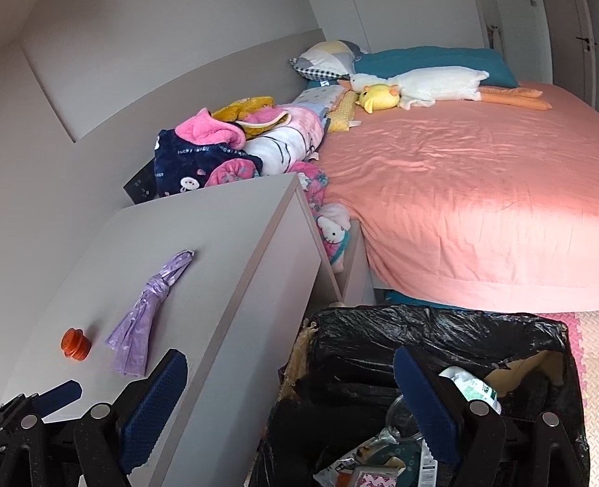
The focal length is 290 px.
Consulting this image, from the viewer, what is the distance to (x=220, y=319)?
0.26 metres

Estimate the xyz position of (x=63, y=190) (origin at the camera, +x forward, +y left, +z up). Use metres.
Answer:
(0.474, 0.530, 0.138)

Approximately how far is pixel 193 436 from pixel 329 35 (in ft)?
9.88

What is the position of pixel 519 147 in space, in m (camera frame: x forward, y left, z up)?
(0.766, -0.800, 0.375)

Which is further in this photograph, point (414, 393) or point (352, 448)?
point (352, 448)

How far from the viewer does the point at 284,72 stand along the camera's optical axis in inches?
57.86

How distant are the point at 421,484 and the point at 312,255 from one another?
0.41 metres

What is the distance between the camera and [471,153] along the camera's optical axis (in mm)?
818

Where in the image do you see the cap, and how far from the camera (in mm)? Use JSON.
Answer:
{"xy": [75, 343], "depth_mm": 266}

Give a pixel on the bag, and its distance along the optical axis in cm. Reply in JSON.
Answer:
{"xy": [141, 324], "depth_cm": 25.9}

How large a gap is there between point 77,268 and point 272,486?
576mm

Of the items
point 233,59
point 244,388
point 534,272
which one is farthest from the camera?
point 233,59

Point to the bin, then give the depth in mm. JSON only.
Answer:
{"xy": [430, 333], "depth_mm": 287}

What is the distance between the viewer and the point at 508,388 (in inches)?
12.06

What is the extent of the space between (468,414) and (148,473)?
0.24 metres

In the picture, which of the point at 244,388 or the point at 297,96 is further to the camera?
the point at 297,96

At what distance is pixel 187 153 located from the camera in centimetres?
62.7

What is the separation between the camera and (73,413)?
0.21 meters

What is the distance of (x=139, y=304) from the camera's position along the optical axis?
0.28 metres

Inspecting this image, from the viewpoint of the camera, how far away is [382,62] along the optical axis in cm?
144.5

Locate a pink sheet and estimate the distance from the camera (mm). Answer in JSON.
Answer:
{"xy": [476, 184], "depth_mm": 706}
